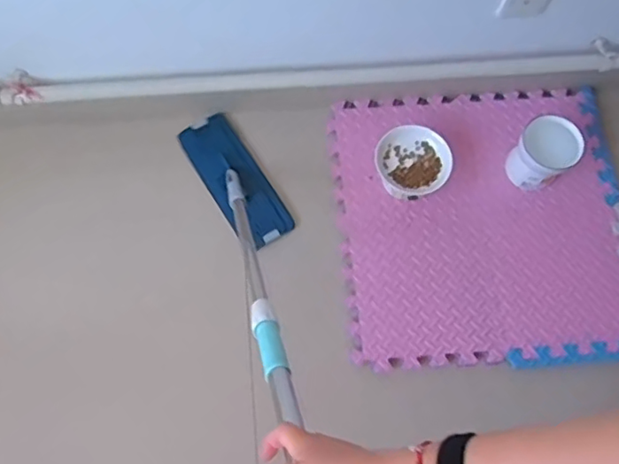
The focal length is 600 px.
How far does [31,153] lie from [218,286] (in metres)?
0.529

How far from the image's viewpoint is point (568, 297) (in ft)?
4.132

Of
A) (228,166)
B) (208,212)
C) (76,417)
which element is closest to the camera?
(76,417)

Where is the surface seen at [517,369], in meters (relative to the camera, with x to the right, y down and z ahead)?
(0.422, 0.279, 1.223)

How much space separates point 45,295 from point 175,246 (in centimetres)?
30.3

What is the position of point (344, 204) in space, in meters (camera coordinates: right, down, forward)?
(0.077, -0.061, 1.307)

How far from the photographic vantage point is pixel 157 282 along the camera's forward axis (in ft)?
4.520

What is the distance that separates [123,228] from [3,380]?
1.360ft

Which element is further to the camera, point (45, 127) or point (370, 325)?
point (45, 127)

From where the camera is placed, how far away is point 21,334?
1245 mm

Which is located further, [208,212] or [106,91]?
[208,212]

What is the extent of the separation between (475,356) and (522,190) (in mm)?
393

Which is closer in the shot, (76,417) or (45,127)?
(76,417)

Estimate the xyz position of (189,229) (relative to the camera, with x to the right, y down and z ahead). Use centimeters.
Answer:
(-28.5, -0.5, 141.6)

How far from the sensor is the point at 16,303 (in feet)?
4.152

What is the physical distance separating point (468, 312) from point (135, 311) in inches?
28.47

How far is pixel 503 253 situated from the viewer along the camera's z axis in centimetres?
129.0

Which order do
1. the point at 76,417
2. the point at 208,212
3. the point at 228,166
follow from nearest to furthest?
the point at 76,417 < the point at 228,166 < the point at 208,212

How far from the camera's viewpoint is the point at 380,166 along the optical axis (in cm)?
125.6

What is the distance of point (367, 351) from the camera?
46.82 inches

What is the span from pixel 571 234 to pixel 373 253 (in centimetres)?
44.8

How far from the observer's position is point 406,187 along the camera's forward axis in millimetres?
1252

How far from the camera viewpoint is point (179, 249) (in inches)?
55.32
